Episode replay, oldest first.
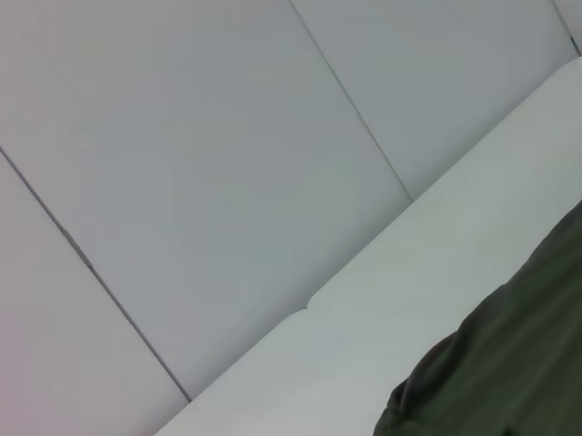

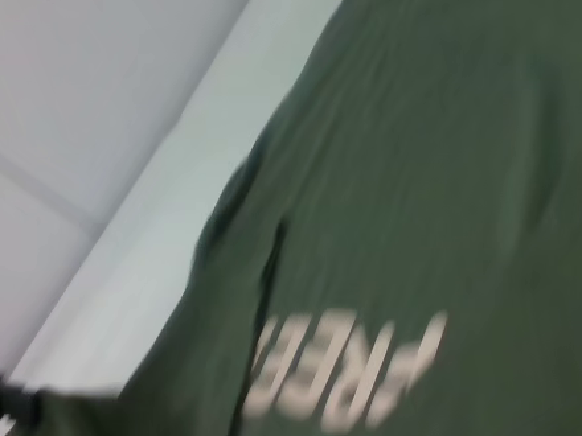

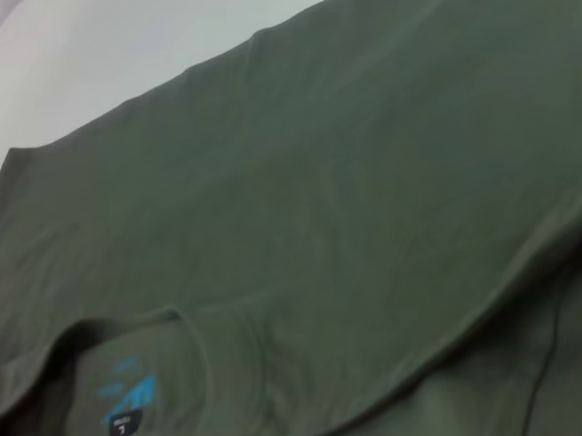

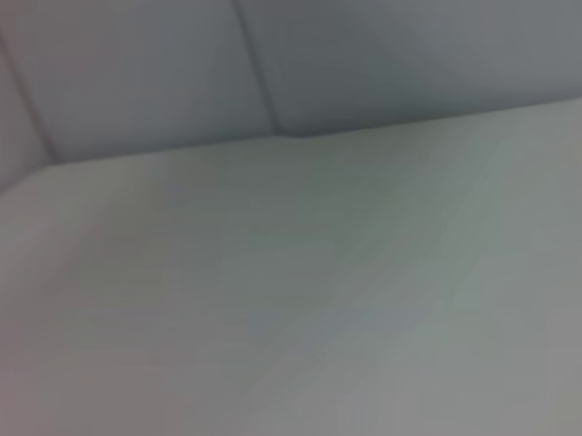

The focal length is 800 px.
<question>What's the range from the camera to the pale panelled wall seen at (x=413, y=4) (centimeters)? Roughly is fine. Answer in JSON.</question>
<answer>{"value_cm": 83}</answer>
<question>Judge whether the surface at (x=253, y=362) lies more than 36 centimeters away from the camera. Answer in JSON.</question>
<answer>{"value": true}</answer>
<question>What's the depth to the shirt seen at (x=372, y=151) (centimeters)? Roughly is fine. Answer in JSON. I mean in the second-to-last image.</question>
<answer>{"value_cm": 39}</answer>
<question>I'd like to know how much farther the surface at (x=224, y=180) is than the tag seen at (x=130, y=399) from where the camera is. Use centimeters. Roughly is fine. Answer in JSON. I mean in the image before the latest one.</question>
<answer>{"value_cm": 9}</answer>
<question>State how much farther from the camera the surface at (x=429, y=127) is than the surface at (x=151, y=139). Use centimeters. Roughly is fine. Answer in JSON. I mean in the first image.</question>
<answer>{"value_cm": 18}</answer>
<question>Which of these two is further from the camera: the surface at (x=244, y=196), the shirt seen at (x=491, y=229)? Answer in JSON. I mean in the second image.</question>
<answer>{"value": "surface at (x=244, y=196)"}</answer>
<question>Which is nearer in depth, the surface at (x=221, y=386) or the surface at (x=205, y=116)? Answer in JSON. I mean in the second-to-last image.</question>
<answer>{"value": "surface at (x=221, y=386)"}</answer>
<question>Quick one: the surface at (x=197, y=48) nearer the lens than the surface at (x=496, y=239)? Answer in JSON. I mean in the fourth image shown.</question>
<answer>{"value": false}</answer>
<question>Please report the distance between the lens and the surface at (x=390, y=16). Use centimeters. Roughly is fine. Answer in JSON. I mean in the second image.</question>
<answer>{"value_cm": 68}</answer>
